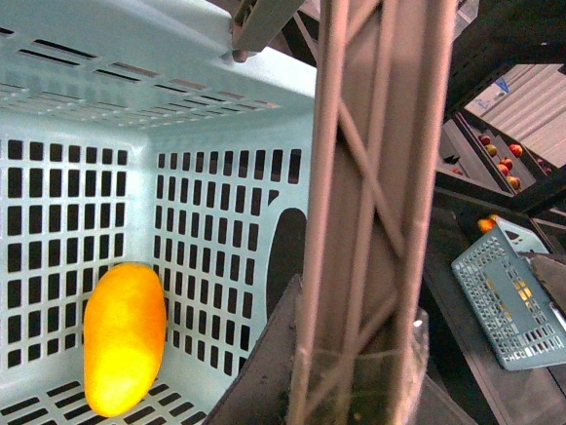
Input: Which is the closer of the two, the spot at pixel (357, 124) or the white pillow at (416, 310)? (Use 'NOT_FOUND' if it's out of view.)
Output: NOT_FOUND
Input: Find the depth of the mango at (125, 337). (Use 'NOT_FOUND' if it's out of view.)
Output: About 11.3 inches
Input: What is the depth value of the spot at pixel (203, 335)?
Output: About 12.3 inches
